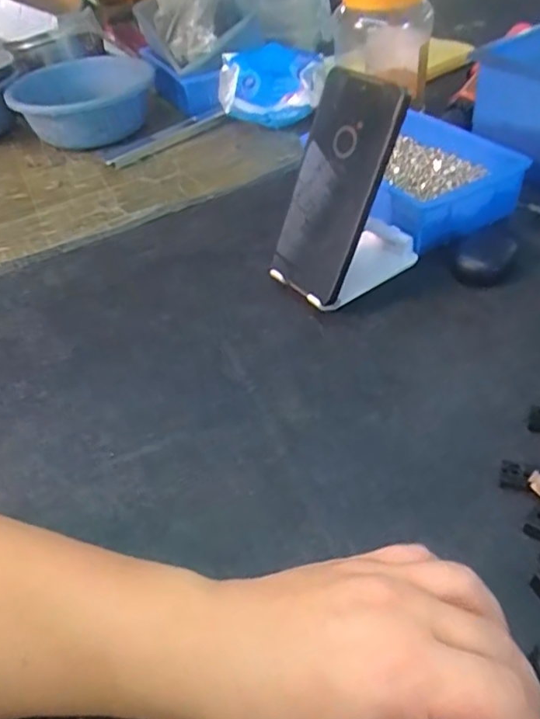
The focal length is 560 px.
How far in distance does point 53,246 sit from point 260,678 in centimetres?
51.9

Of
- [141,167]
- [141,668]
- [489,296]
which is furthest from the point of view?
[141,167]

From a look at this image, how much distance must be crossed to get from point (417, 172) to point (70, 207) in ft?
1.313

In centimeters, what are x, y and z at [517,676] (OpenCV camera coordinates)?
(9.5, 12.2, 21.7)

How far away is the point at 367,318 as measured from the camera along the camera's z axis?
46.8cm

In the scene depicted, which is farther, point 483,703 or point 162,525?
point 162,525

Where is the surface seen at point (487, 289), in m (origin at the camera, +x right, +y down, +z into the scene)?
(0.183, -0.059, 0.473)

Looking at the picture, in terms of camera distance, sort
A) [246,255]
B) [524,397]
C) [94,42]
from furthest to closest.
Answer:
[94,42] → [246,255] → [524,397]

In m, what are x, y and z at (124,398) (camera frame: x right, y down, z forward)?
(-0.109, 0.029, 0.422)

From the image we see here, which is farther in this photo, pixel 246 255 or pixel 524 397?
pixel 246 255

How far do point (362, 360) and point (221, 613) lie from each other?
9.16 inches

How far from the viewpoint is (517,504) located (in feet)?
1.074

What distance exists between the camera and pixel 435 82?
83.2 cm

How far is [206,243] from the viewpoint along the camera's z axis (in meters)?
0.575

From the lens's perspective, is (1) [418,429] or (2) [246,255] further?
(2) [246,255]

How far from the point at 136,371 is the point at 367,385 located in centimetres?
17.9

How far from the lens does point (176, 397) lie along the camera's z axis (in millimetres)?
420

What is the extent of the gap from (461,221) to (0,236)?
0.493m

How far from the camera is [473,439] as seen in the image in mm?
365

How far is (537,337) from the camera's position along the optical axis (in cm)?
42.7

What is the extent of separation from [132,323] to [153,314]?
2.0cm

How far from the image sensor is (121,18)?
3.760 ft

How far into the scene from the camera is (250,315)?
19.00 inches
